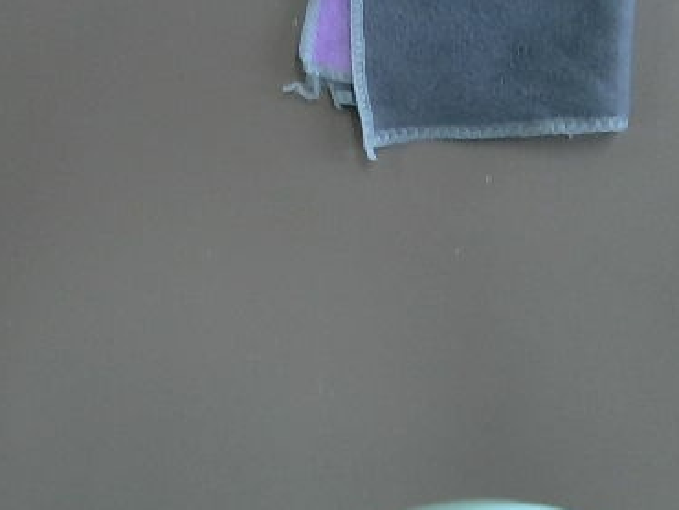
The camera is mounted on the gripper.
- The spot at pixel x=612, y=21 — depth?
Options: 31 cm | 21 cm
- 31 cm
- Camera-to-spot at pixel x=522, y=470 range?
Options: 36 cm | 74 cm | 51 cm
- 36 cm
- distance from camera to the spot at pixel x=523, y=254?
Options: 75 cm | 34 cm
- 34 cm
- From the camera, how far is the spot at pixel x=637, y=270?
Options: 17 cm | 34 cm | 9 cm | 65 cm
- 34 cm
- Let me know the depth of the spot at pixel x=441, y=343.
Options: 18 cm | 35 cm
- 35 cm
